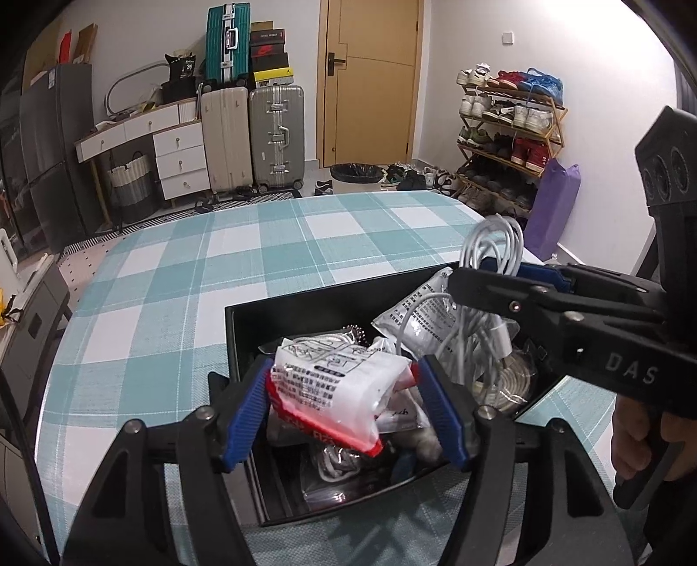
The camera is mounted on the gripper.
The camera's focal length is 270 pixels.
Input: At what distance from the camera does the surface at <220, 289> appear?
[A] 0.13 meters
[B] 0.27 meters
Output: B
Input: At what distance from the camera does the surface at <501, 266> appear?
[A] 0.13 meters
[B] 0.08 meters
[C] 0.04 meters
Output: A
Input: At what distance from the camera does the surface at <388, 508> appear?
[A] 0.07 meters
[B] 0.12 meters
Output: B
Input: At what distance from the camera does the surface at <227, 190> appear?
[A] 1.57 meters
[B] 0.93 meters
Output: A
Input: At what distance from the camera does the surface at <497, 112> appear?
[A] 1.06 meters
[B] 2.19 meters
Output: A
